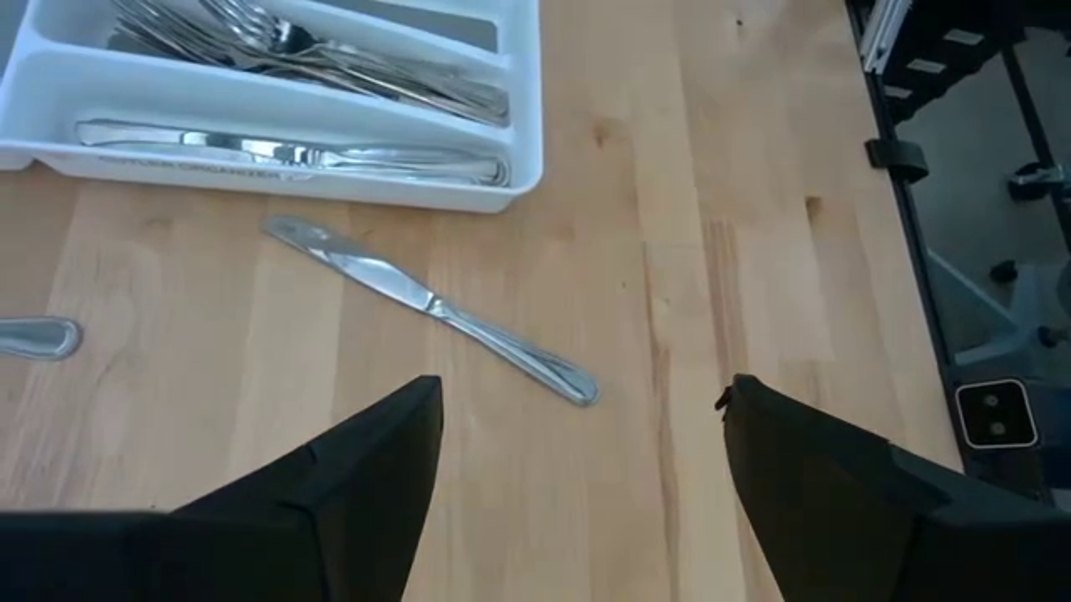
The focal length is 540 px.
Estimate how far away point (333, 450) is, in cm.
7.1
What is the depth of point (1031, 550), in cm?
4.8
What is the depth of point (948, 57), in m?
0.595
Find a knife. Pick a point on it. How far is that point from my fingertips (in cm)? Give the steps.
Where the fingertips would meet: pixel (590, 401), depth ≈ 11.0 cm
Knife: pixel (425, 308), depth ≈ 31.4 cm
Ahead = object depth − fingertip depth = 31.4 − 11.0 = 20.4 cm
Right of the fingertips ≈ -7.6 cm
Down from the fingertips ≈ -1.8 cm
Distance = √(ahead² + right² + down²) = √(20.4² + (-7.6)² + (-1.8)²) = 21.8 cm
